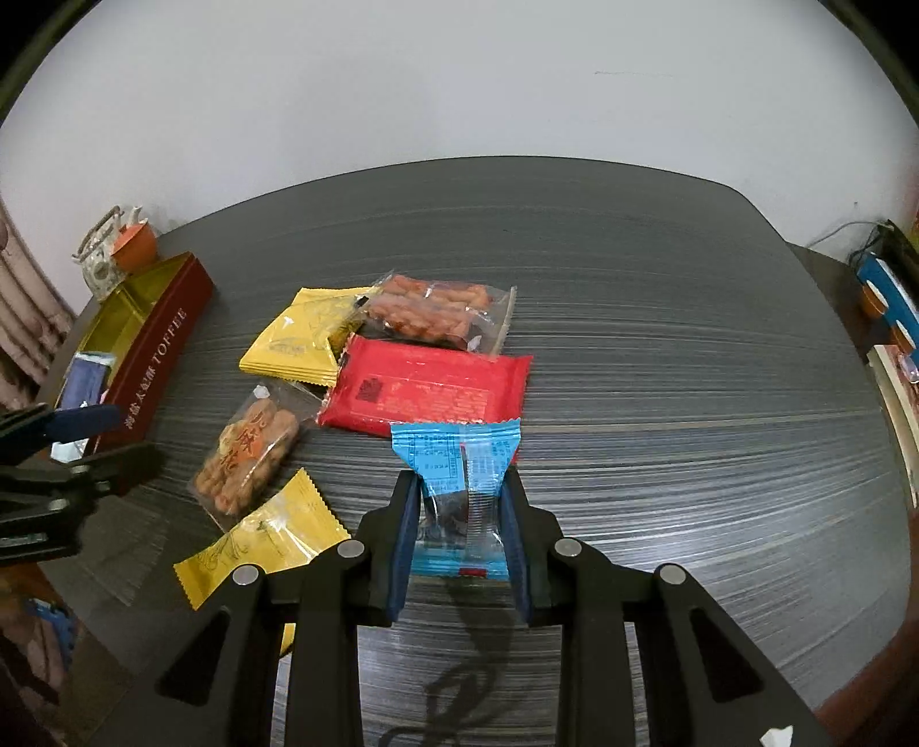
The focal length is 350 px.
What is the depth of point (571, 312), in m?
0.225
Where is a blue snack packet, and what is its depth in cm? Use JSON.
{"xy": [460, 462], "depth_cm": 11.0}
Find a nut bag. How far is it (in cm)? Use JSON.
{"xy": [250, 450], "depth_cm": 16.7}
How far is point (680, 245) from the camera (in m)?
0.259
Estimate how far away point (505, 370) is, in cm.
18.1
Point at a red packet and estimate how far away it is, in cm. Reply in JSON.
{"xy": [387, 382], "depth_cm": 18.4}
